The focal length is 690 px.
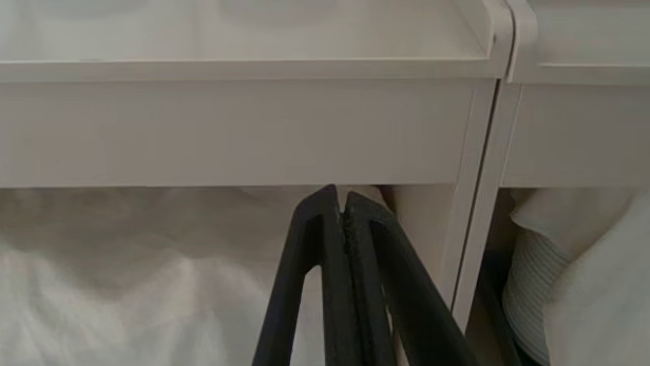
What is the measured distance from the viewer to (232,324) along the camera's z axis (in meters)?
0.73

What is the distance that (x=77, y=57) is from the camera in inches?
18.24

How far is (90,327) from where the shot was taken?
2.352 feet

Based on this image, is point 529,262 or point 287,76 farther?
point 529,262

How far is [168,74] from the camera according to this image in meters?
0.47

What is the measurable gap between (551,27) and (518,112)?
0.08 meters

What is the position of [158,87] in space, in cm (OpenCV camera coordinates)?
(-11.5, -6.6, 46.9)

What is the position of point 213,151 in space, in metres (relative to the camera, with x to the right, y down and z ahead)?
(-0.083, -0.023, 0.503)

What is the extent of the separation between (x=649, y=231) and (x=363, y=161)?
35.8cm

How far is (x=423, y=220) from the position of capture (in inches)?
24.79

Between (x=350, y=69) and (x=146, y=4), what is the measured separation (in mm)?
192

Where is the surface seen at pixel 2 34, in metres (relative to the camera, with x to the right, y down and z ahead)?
(-0.238, -0.109, 0.496)

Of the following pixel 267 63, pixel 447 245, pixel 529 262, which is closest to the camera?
pixel 267 63

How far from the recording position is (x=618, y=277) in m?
0.72

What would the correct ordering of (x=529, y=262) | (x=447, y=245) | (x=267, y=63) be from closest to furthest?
(x=267, y=63) < (x=447, y=245) < (x=529, y=262)

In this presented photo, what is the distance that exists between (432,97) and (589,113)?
115 millimetres

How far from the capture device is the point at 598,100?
1.637ft

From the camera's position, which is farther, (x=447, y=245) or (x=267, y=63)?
(x=447, y=245)

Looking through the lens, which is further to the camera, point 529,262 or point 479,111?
point 529,262

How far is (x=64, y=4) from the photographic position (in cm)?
54.9

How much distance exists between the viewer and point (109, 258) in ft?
2.38

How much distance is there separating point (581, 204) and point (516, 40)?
327mm

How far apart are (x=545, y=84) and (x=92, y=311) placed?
19.84 inches
